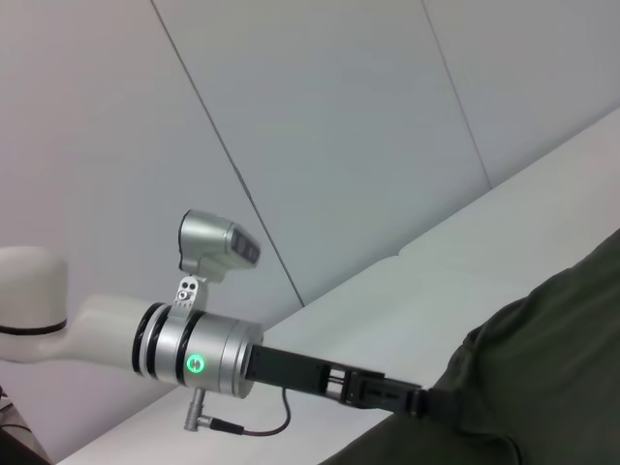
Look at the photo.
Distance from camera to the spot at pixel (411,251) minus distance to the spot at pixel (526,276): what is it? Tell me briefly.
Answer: 233 millimeters farther.
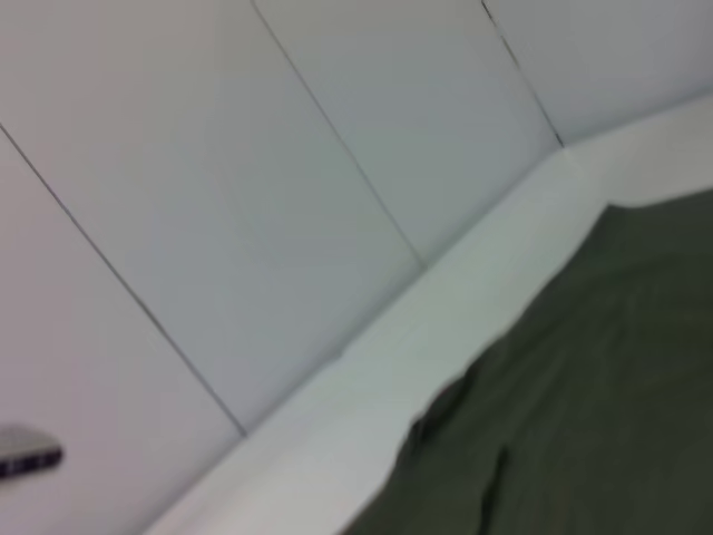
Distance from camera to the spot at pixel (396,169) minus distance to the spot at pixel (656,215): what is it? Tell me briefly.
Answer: 350 millimeters farther.
